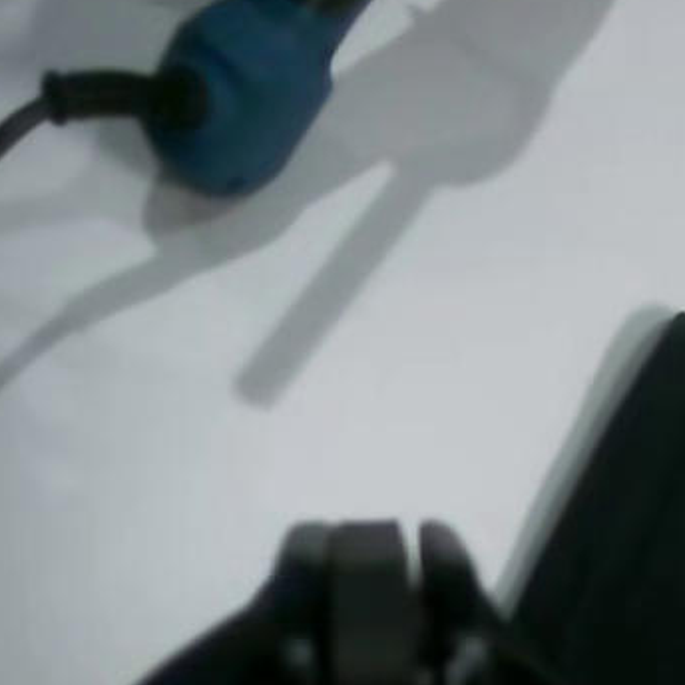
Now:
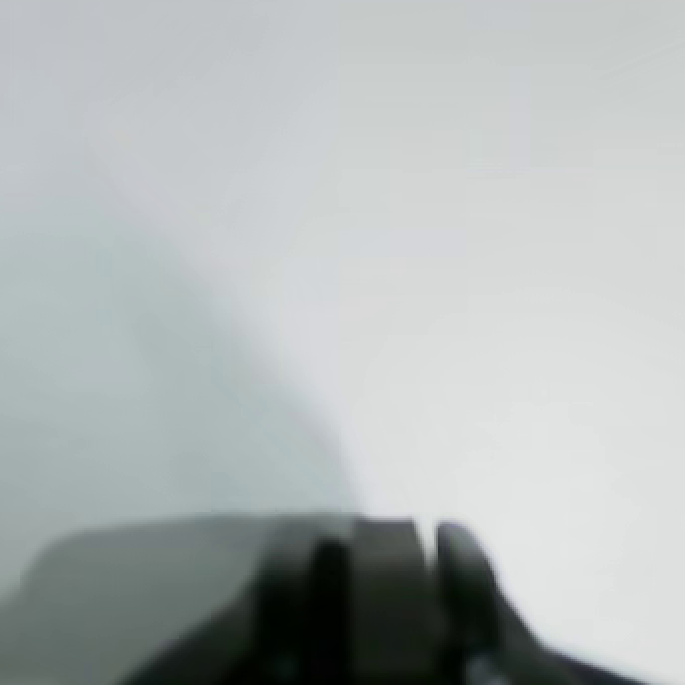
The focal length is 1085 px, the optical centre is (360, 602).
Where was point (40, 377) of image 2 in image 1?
[650, 281]
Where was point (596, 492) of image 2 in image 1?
out of view
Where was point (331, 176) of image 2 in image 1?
out of view
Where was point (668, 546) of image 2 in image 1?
out of view
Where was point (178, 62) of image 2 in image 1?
out of view
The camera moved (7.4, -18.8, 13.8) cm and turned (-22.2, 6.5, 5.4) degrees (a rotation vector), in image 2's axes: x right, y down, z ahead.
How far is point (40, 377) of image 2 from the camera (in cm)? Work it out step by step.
Match in image 1: (650, 281)
Lens distortion: small
Without the rotation = (650, 281) rotated by (22.2, -6.5, -5.4) degrees = (511, -278)
Parallax in y = -278 - 377 = -655 px
Pixels from centre = -278 - 602 = -880 px
Depth = (focal length · move down - pixels from centre · move ahead) / parallax = (1085 · (-18.8) - (-880) · 13.8) / (-655) = (-20398 - (-12144)) / (-655) = -8254 / (-655) = 12.6 cm
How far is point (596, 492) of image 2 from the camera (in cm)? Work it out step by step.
Match in image 1: out of view, so can't triangulate
Estimated depth ≈ 14.0 cm
